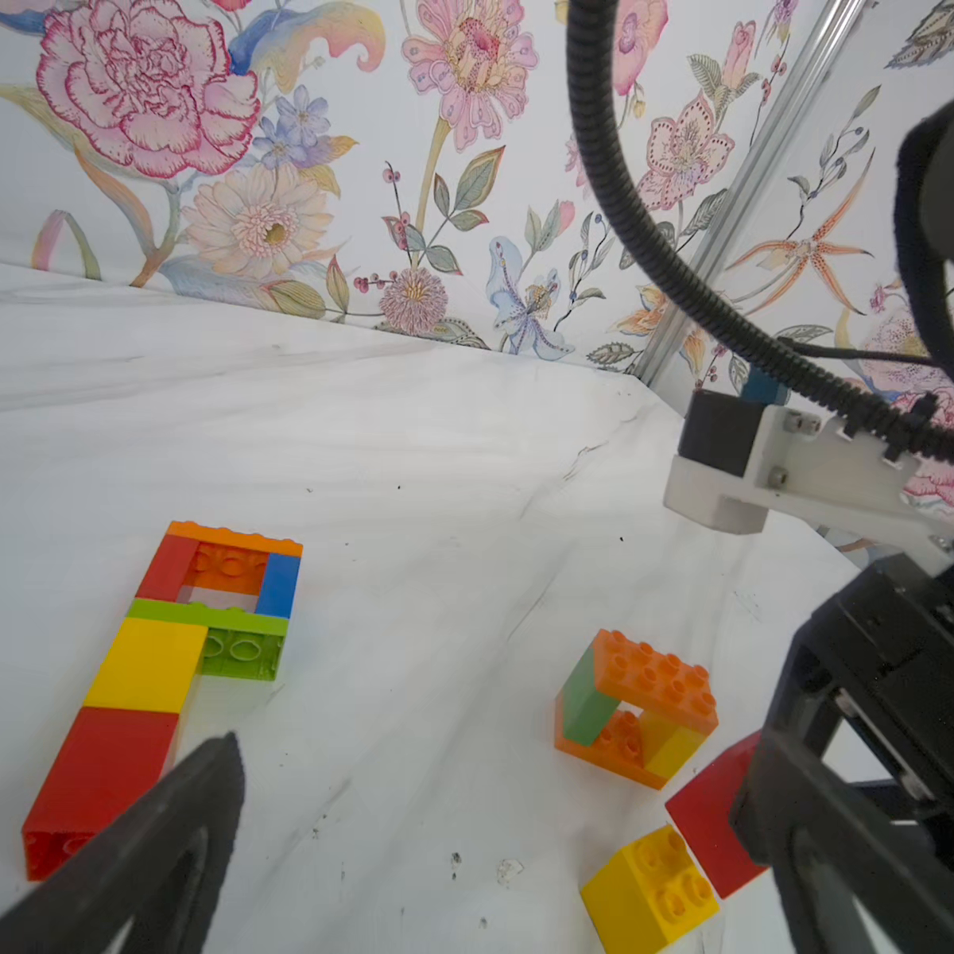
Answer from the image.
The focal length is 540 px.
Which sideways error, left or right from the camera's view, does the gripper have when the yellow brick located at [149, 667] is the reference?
right
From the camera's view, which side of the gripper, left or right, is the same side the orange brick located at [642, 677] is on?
right
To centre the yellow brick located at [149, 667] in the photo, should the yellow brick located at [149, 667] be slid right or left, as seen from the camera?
right
